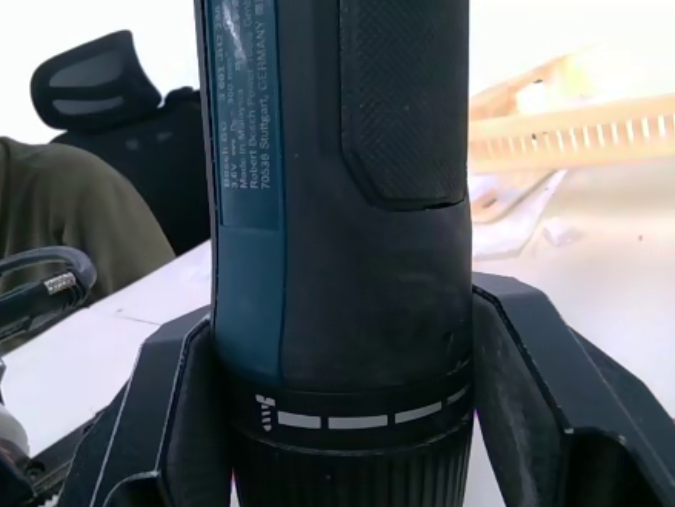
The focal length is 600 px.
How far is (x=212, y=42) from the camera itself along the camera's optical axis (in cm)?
7.5

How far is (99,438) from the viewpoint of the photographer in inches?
2.54

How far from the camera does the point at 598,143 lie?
1.448 feet

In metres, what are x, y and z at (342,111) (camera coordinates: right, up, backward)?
(0.000, 0.016, -0.070)

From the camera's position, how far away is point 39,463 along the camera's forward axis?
0.157 metres

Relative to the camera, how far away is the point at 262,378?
0.258 feet

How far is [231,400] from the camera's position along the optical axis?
0.275 feet

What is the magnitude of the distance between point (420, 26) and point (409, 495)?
0.061m

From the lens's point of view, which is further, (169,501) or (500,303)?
(500,303)

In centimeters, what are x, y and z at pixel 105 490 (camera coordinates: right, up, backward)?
(-2.3, -2.4, -5.8)

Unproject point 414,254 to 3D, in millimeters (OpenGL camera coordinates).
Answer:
(9, 0, -75)

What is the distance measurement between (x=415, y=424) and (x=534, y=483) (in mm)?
17

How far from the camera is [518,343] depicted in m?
0.073

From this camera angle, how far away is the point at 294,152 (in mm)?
72

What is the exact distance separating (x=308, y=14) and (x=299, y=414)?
0.160 feet

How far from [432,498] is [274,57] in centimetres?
6.3

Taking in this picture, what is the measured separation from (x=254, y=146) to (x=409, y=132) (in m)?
0.019

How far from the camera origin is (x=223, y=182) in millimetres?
79

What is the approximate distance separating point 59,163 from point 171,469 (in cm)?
103.4
